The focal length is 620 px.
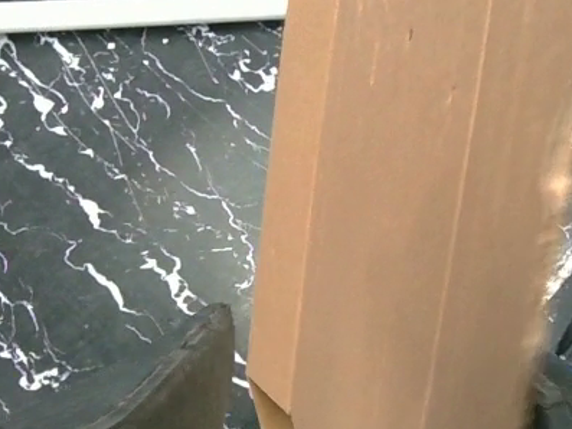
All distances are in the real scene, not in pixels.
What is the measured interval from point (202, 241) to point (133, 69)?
17.3 cm

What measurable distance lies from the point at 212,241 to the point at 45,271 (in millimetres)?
142

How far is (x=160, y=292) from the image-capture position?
1.768ft

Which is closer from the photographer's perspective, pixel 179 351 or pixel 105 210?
pixel 179 351

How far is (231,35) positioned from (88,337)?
0.297 meters

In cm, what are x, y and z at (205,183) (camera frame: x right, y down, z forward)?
(-6.9, -2.7, 56.0)

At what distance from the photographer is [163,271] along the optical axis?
1.783ft

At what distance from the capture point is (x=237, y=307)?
20.91 inches

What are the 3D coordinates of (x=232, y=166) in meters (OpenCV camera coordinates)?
(-0.045, -0.042, 0.562)

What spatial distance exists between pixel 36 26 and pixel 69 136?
101mm

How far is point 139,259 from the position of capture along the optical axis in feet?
1.796

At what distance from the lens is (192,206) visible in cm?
55.6

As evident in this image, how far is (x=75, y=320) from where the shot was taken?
0.538 metres

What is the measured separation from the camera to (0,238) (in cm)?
56.0

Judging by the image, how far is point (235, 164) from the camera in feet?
1.844

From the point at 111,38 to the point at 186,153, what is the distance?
0.435 feet

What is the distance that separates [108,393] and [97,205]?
1.603 ft

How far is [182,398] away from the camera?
0.102 meters

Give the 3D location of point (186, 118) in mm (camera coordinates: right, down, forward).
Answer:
(-87, -85, 576)

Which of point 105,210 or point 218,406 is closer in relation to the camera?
point 218,406
